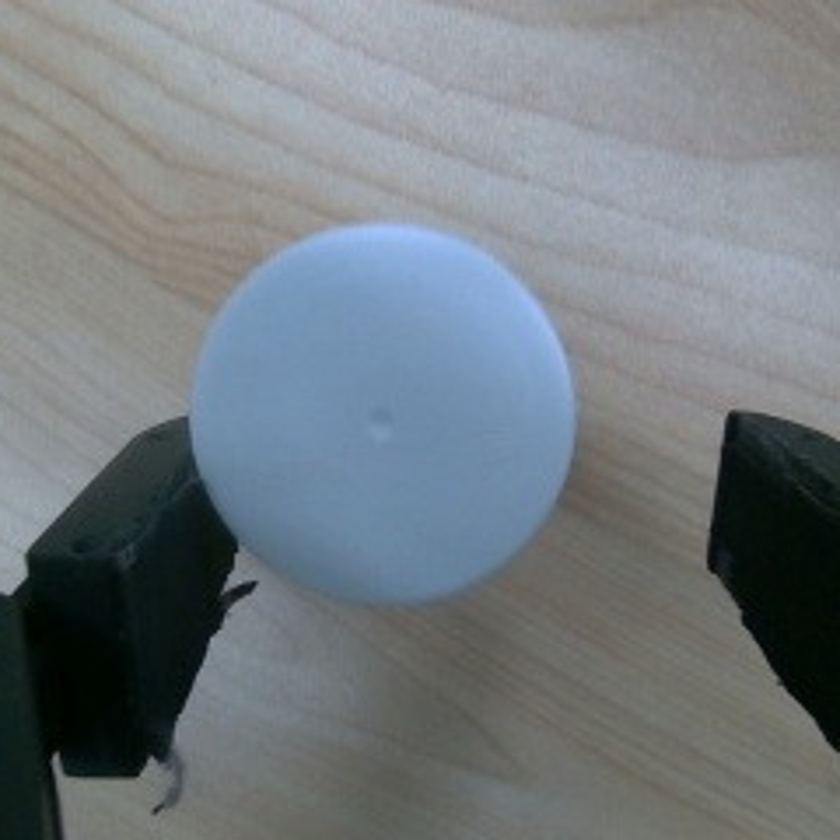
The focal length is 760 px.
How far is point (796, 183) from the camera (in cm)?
12.5
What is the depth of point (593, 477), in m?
0.133
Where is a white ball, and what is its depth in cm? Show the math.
Pixel: (383, 407)
Endpoints: (194, 413), (575, 413)
Span in the image = 575 − 194 = 381 px
Real span ≈ 3.9 cm
Distance = focal length × real span / span in the image = 760 × 3.9 / 381 = 7.8 cm
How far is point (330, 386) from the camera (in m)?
0.078
